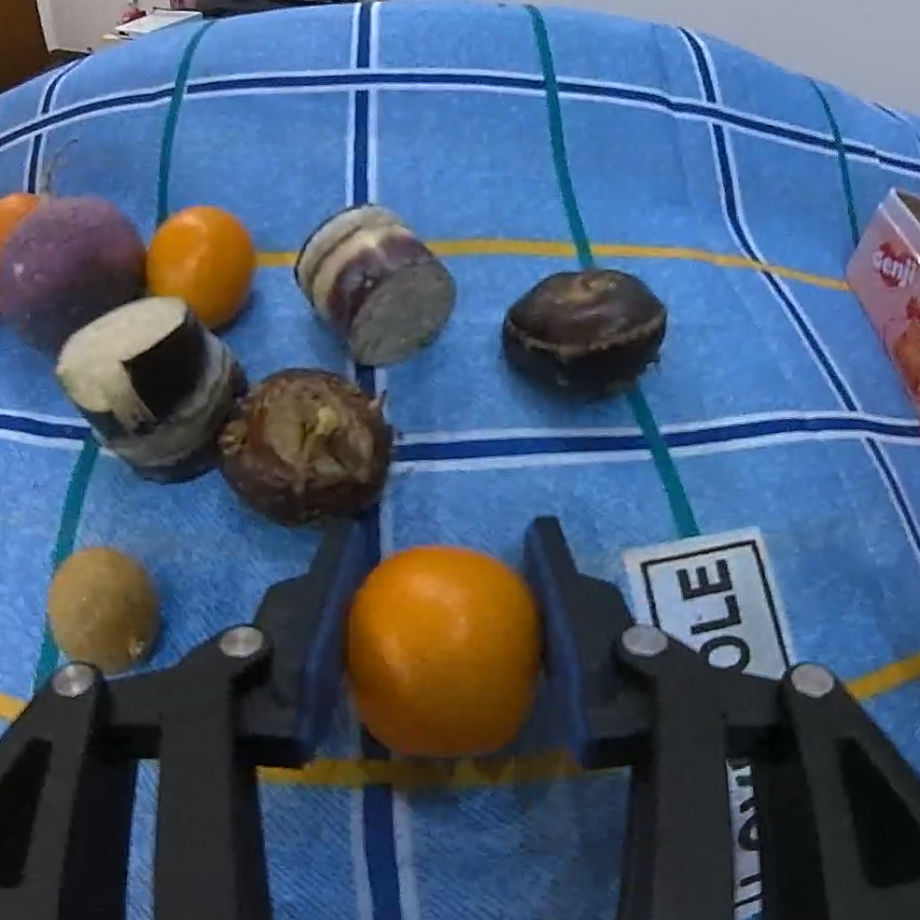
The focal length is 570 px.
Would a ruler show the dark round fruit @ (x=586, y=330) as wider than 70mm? No
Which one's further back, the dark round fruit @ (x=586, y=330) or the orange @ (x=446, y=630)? The dark round fruit
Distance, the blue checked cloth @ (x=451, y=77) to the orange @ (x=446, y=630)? About 208mm
